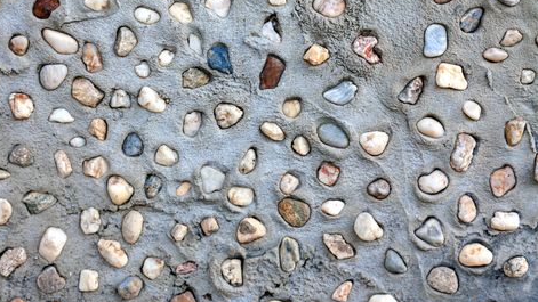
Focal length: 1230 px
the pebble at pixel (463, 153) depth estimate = 4.1 ft
